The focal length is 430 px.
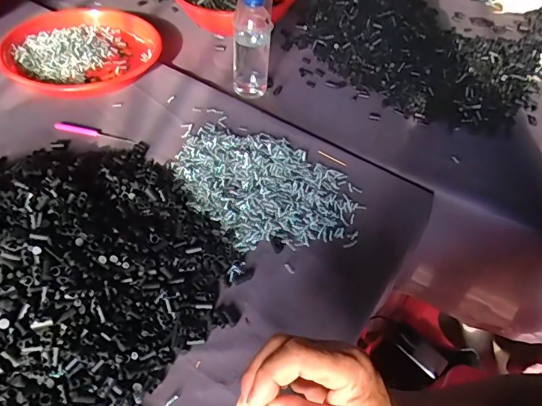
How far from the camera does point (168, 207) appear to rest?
51.9cm

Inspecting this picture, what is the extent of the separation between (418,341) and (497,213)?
449mm

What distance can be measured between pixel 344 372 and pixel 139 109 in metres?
0.53

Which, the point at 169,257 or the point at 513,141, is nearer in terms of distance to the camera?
the point at 169,257

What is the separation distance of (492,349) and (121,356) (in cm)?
88.9

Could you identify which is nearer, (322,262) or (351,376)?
(351,376)

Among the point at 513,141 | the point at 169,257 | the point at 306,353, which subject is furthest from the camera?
the point at 513,141

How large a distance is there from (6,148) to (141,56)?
11.29 inches

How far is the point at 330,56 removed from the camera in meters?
0.83

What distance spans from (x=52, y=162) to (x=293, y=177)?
1.004 ft

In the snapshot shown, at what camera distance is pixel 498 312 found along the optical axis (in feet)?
2.32

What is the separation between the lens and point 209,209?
534 millimetres

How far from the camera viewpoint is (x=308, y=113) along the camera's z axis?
0.72m

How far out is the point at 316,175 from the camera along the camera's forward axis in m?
0.60

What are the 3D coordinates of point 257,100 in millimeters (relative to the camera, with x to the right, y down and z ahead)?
(-23, -177, 750)

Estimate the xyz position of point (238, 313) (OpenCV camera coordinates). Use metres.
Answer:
(-0.034, 0.118, 0.454)

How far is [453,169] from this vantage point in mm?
645

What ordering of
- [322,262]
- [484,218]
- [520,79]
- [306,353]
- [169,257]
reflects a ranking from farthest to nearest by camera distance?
[520,79] > [484,218] > [322,262] > [169,257] > [306,353]

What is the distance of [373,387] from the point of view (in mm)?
270

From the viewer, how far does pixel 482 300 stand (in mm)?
709

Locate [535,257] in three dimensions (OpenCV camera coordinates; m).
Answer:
(0.363, 0.075, 0.589)

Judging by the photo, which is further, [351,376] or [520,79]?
[520,79]

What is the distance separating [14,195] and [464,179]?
0.58 meters
